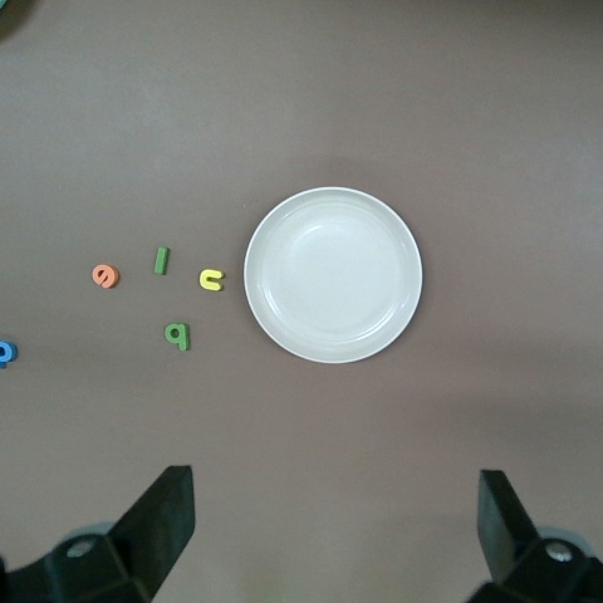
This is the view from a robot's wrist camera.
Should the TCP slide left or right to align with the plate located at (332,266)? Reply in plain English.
Should be left.
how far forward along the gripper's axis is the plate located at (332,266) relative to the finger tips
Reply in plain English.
About 41 centimeters, forward only.
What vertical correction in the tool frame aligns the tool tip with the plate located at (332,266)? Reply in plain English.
Just 6 centimeters up.
